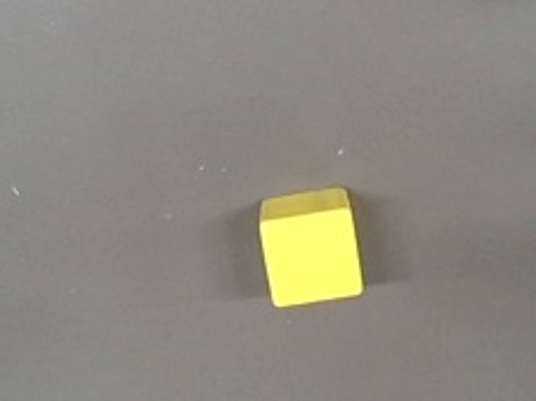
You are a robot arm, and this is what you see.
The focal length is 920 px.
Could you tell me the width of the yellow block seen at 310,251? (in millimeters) 50 millimeters
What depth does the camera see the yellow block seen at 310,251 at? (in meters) 0.483 meters
